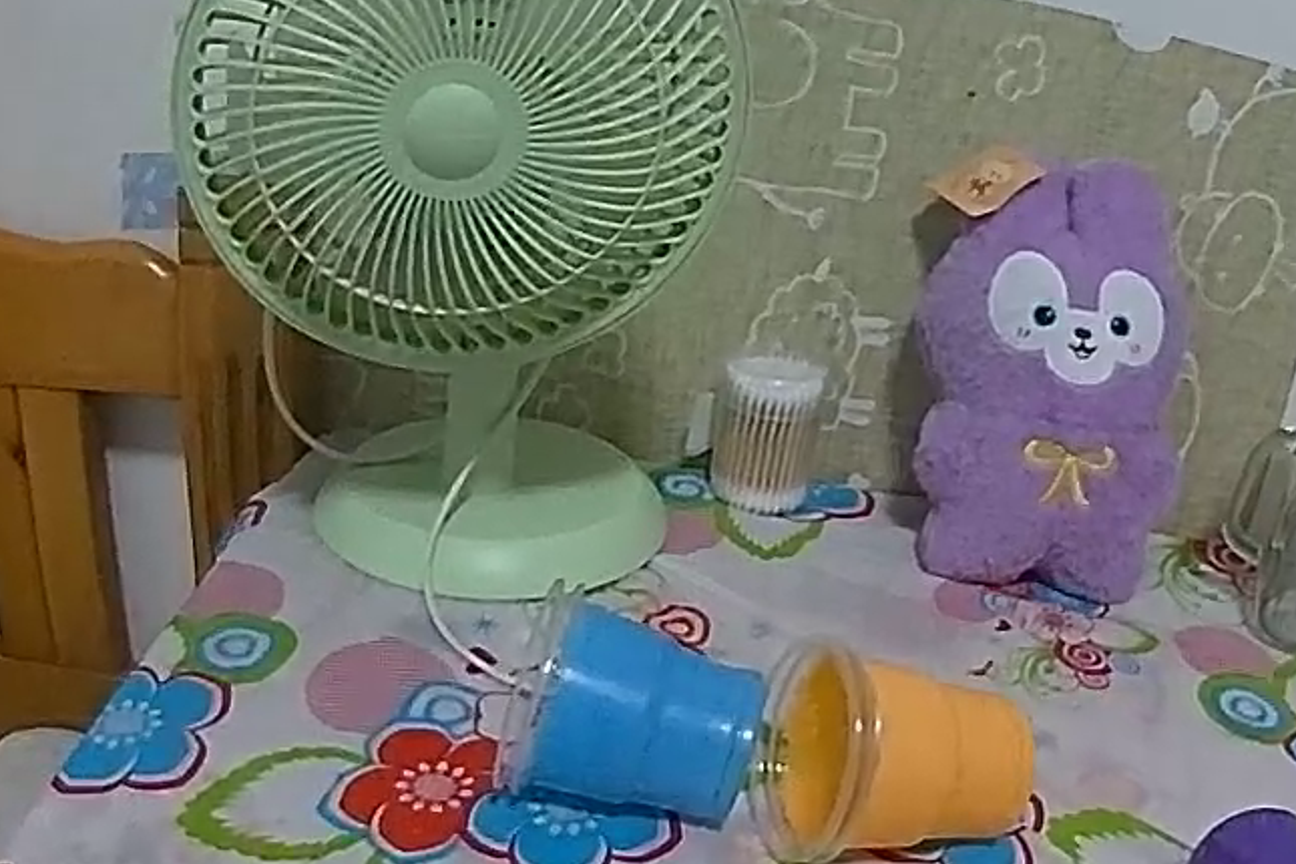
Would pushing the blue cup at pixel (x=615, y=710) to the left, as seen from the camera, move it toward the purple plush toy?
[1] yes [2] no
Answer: 2
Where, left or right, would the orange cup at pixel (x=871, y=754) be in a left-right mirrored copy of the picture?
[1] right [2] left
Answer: 2
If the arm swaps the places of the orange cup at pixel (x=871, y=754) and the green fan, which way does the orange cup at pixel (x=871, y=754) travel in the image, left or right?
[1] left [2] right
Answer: 1
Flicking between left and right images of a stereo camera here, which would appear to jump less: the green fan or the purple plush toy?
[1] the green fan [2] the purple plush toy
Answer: 2
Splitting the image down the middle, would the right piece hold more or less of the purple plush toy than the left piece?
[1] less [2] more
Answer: 2
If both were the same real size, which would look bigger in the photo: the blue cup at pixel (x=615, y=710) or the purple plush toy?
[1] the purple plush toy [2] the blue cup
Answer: 2
